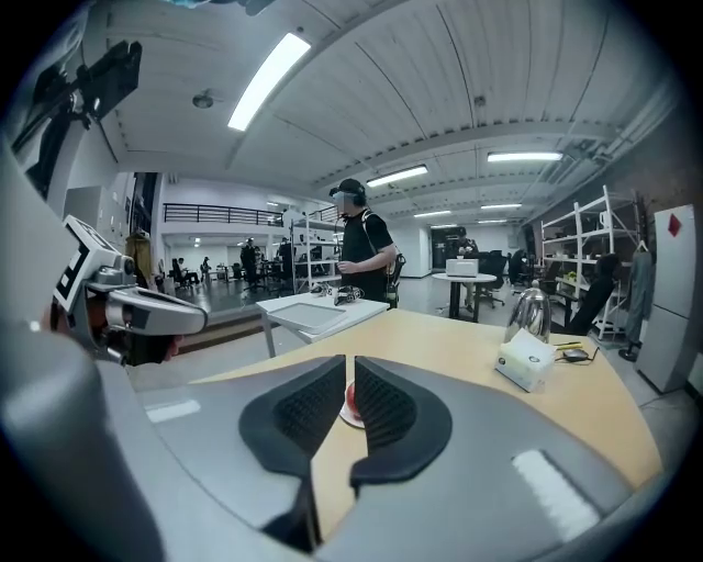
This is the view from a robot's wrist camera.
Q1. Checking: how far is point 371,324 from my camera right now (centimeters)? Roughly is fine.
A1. 76

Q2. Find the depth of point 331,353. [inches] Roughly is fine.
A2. 21

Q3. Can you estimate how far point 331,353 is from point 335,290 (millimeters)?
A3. 745

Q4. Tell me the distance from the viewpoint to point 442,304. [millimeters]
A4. 3243

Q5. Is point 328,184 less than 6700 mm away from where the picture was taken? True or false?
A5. true

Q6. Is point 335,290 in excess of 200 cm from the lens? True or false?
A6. false

